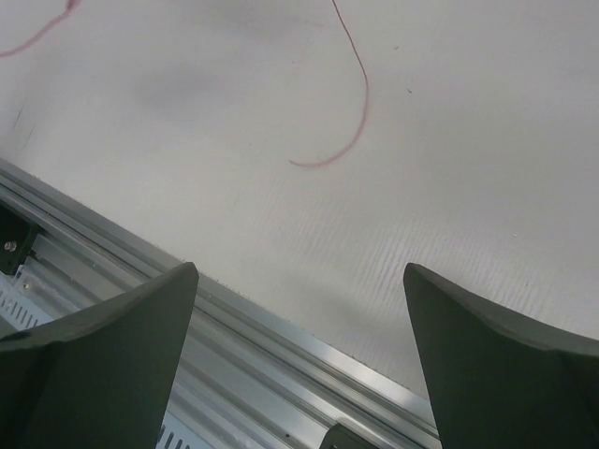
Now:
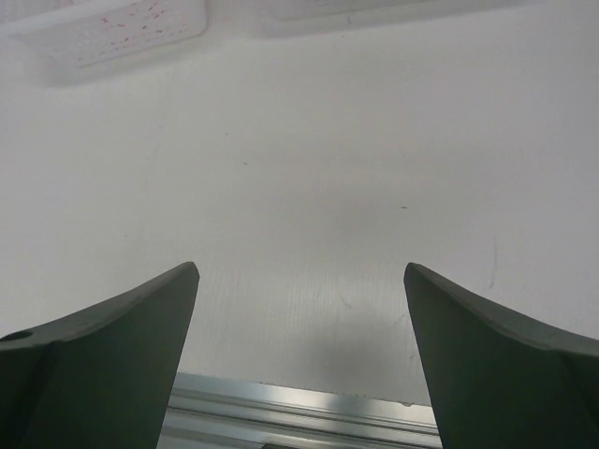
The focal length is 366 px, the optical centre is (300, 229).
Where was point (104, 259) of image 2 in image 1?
[221, 164]
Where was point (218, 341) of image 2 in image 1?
[317, 293]
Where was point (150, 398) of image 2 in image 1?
on the gripper
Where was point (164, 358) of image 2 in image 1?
on the gripper
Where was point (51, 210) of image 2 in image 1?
[183, 96]
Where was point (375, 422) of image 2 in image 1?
out of view
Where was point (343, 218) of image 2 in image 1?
[525, 195]
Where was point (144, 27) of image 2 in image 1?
out of view
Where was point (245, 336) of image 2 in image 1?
[350, 299]
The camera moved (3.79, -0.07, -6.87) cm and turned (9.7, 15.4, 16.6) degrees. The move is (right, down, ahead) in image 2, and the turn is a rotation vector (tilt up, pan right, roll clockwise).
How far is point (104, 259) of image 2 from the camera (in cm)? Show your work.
Same point in image 1: (221, 164)
Lens distortion: small
Corrected for the turn = (221, 164) rotated by (-9.7, -15.4, -16.6) degrees = (103, 265)
Disparity in y = 265 − 259 = 6 px, too small to triangulate
Depth by eye ≈ 40.3 cm
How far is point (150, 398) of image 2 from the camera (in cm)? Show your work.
Same point in image 1: it moves with the camera, so can't triangulate
Depth by eye ≈ 10.6 cm
